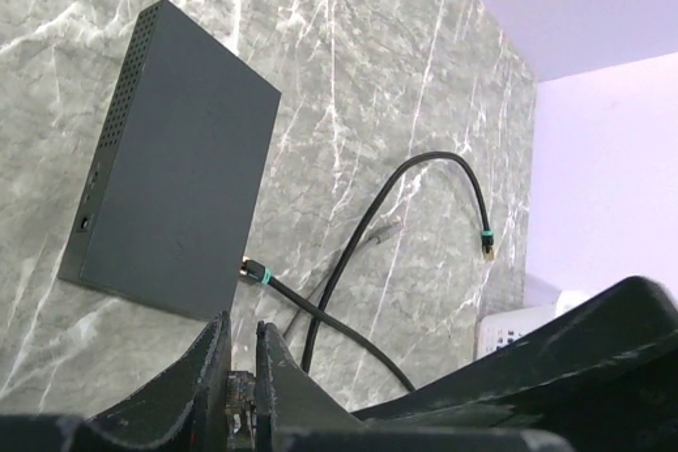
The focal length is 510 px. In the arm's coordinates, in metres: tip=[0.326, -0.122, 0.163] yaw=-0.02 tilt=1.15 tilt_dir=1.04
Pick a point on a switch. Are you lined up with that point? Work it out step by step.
Switch: pixel (179, 169)
Going straight down, the gripper lands at: (32, 311)
Error right in the image ≈ 0.065 m
Error up in the image ≈ 0.078 m
Image right, in the arm's axes = (cos(yaw), sin(yaw)) = (cos(-0.02), sin(-0.02)) = (1.000, -0.020)
Image up, in the arm's axes = (-sin(yaw), cos(yaw)) = (0.020, 1.000)
Move = error right · image right + error up · image up = 0.065 · (1.000, -0.020) + 0.078 · (0.020, 1.000) = (0.067, 0.077) m
Target = tip + move = (0.326, -0.122) + (0.067, 0.077) = (0.393, -0.045) m
Distance to move = √(0.067² + 0.077²) = 0.102 m
Lined up (within 0.02 m)? 0.102 ≥ 0.02, so no
